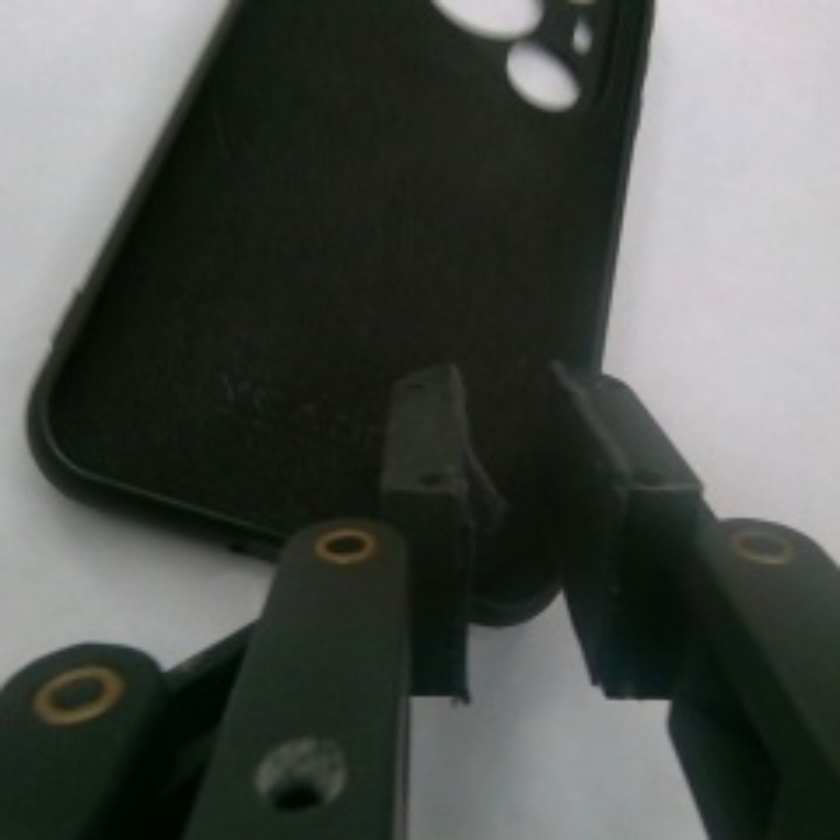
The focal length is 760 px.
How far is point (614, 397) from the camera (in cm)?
9.2
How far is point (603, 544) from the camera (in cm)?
7.8
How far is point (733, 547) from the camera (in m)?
0.07
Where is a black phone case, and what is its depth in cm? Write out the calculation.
Position in the image: (369, 232)
Edges: (115, 225), (603, 318)
Size in pixels = √((603 - 115)² + (318 - 225)²) = 497 px
Actual size ≈ 8.5 cm
Distance from the camera = focal length × actual size / size in pixels = 760 × 8.5 / 497 = 13.0 cm
